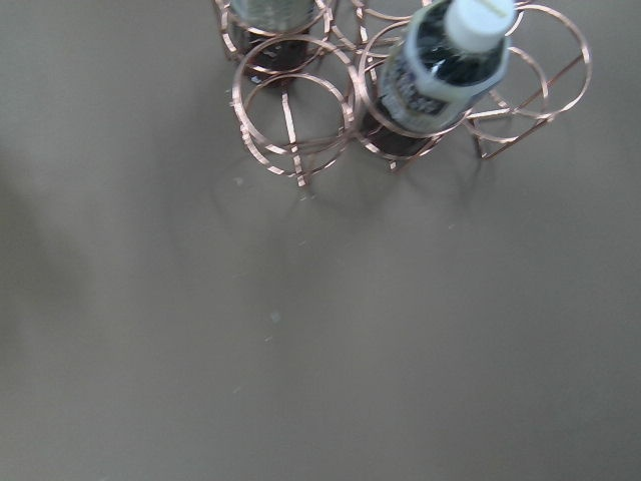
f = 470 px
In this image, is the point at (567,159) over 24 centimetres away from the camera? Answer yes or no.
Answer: Yes
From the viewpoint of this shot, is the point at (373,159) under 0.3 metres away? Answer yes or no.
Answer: No
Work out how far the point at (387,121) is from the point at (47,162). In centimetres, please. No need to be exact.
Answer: Close to 30 centimetres.
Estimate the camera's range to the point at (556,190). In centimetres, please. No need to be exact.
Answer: Its depth is about 45 centimetres.
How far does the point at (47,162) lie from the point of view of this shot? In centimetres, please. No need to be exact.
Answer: Depth: 41 centimetres.
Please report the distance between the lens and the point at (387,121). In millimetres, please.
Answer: Roughly 351 millimetres from the viewpoint.
